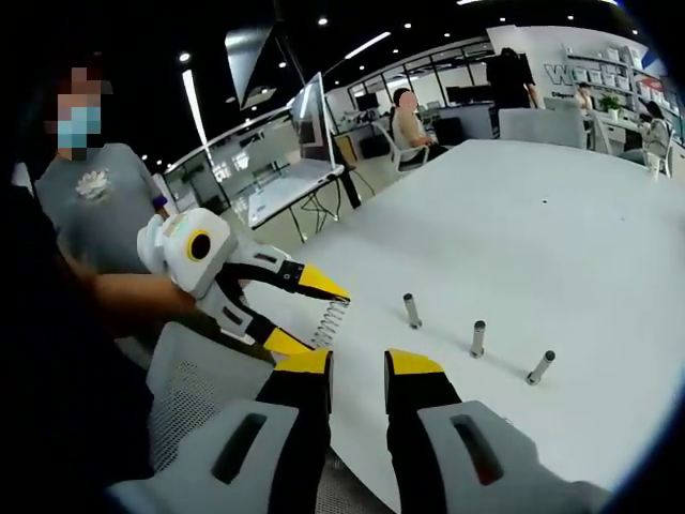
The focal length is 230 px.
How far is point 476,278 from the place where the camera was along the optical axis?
0.302 metres

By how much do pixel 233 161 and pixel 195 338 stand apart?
204.27 inches

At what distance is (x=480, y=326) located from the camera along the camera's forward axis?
18.5 centimetres

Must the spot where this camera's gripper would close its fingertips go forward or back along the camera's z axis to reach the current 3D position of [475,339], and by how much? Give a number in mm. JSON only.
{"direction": "forward", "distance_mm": 66}

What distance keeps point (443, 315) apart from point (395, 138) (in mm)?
2333

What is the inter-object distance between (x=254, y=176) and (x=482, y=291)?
507.3 cm

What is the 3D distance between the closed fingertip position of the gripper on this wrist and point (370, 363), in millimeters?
159

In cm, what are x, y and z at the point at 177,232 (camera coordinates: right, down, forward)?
(-14.2, -1.6, 14.5)

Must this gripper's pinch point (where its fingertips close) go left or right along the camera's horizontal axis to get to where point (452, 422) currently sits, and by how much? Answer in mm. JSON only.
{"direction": "right", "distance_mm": 27}

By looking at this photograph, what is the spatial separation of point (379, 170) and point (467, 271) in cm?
378.3

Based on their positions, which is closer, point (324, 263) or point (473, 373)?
point (473, 373)

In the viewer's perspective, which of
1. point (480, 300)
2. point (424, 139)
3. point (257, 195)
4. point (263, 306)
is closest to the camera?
point (480, 300)

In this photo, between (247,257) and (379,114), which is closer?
(247,257)

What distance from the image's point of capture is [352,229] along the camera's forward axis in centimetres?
58.0

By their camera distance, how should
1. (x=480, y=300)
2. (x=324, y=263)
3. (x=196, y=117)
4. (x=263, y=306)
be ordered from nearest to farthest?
(x=480, y=300)
(x=263, y=306)
(x=324, y=263)
(x=196, y=117)

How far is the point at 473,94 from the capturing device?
11.458 ft

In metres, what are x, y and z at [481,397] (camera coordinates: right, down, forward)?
(0.134, 0.150, 0.170)

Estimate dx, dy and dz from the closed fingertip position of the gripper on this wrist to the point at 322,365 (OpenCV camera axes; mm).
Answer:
(-17, -13, -36)

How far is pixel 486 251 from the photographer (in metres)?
0.338

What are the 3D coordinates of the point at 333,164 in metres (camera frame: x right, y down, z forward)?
(-0.043, -0.212, 0.514)

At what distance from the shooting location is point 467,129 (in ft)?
11.741

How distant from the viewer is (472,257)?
1.118ft

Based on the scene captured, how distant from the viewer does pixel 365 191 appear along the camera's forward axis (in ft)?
10.319

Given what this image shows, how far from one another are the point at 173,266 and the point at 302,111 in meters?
0.628

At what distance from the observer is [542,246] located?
28.5 cm

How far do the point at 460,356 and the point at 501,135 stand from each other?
3.692ft
